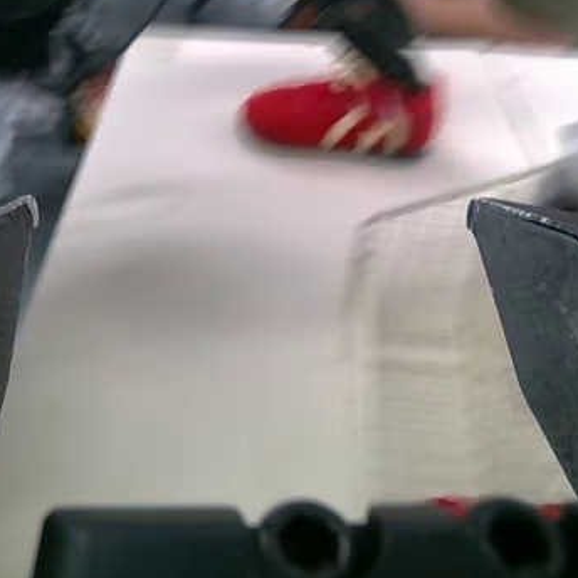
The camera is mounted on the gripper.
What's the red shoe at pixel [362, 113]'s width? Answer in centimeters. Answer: Approximately 5.8 centimeters.
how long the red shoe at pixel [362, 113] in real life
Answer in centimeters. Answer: Approximately 14.7 centimeters.
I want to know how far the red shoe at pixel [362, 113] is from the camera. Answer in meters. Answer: Approximately 0.491 meters.
